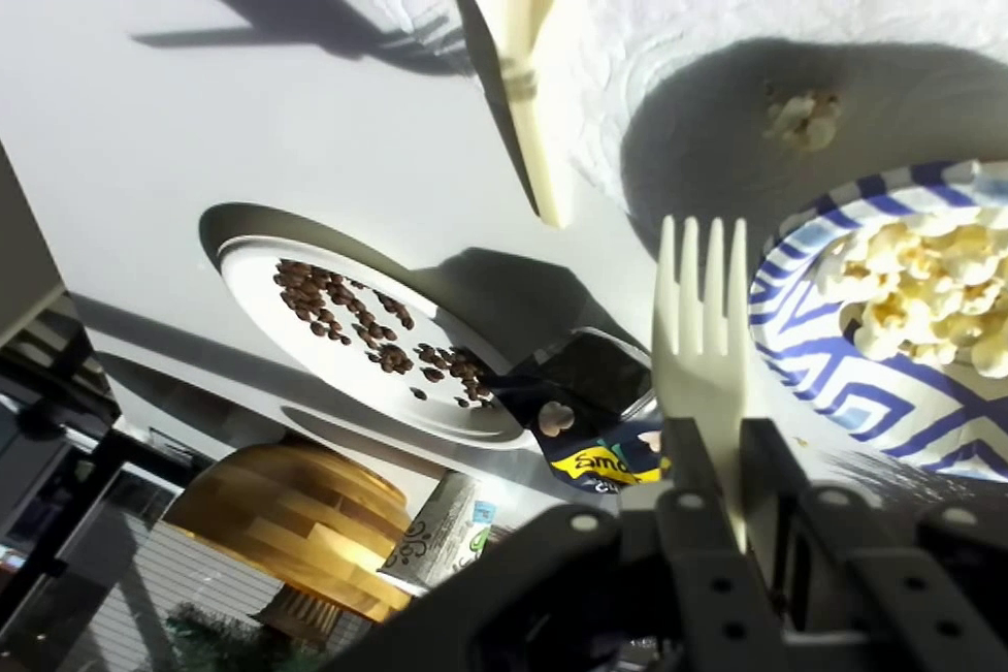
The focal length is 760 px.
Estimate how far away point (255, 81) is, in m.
0.305
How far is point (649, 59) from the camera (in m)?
0.220
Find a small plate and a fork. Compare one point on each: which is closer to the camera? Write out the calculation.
Small plate: at (479, 426), depth ≈ 53.4 cm
Fork: at (698, 333), depth ≈ 18.9 cm
Compare the depths: 18.9 < 53.4
Closer: fork
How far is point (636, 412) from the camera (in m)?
0.307
